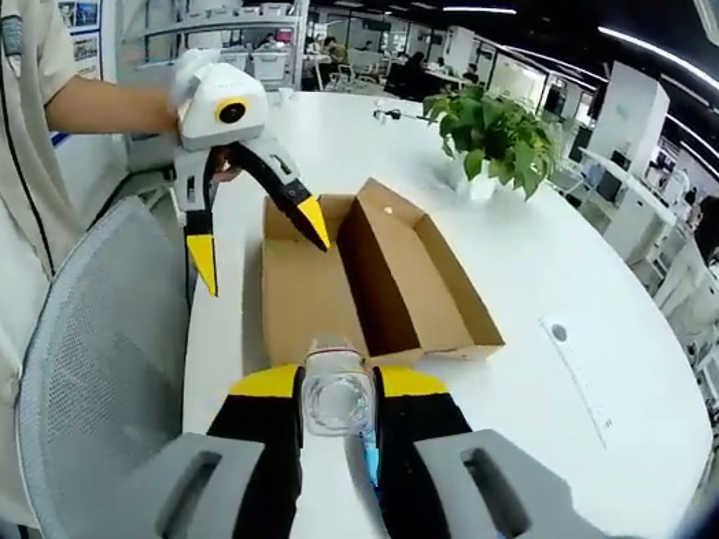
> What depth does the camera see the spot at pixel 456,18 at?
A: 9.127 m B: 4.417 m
B: 4.417 m
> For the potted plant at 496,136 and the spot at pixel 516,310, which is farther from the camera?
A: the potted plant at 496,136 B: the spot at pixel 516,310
A: the potted plant at 496,136
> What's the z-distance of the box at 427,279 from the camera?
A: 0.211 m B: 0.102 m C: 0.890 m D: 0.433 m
D: 0.433 m
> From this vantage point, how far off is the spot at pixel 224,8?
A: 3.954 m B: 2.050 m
B: 2.050 m
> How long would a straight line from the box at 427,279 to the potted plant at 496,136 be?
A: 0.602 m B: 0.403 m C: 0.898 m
B: 0.403 m
